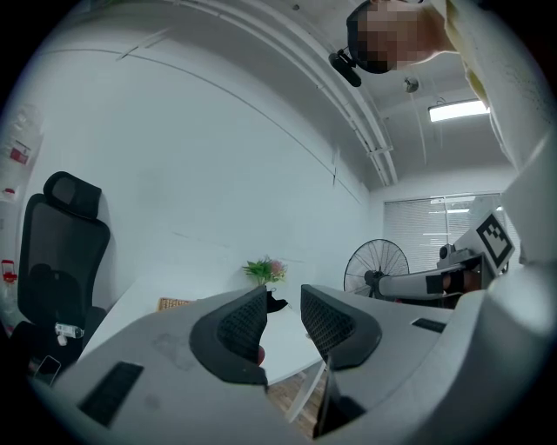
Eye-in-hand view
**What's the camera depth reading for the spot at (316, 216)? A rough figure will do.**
Roughly 1.3 m.

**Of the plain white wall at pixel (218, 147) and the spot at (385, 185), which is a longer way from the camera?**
The spot at (385, 185).

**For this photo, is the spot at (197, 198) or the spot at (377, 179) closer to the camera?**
The spot at (197, 198).

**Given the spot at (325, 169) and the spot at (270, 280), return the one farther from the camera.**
The spot at (325, 169).

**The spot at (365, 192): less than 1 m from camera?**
No.

